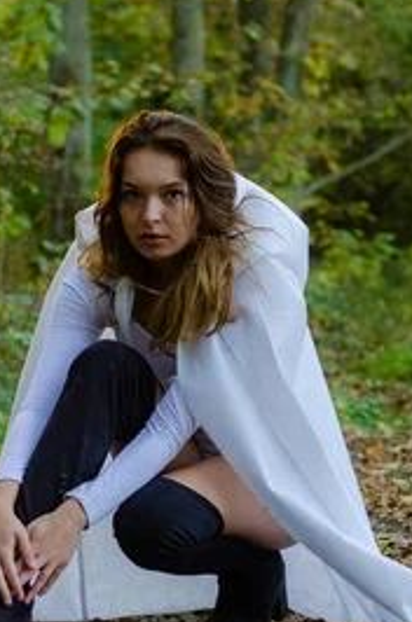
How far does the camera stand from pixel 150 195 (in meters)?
4.52

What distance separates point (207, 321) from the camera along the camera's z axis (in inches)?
179

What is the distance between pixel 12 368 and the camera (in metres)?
10.2

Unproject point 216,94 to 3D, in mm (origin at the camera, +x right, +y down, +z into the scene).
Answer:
(98, -2023, 15999)

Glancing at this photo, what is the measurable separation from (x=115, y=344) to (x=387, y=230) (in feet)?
53.9

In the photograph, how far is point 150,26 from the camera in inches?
762

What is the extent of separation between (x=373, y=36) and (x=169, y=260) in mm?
16852

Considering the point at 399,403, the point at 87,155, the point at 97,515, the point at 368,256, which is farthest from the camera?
the point at 368,256

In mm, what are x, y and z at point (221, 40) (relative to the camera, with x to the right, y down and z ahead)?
(168, -2991, 18951)

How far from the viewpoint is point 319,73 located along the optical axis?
16.7 meters

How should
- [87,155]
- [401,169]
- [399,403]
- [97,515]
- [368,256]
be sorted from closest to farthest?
1. [97,515]
2. [399,403]
3. [87,155]
4. [368,256]
5. [401,169]

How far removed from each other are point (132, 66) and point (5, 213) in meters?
10.4

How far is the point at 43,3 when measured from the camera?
12.2 metres

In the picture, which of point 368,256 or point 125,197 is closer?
point 125,197

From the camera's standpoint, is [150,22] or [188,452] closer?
[188,452]

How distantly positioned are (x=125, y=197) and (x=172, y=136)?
0.71 feet

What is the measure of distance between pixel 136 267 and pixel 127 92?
714 centimetres

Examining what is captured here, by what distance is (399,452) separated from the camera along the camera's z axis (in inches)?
360

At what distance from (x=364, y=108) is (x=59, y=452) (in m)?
14.3

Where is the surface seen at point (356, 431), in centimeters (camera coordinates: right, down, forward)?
(87, 70, 989)

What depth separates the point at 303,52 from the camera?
16.9 meters

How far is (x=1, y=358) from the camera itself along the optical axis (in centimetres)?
1016

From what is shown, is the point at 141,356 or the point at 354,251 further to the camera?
the point at 354,251
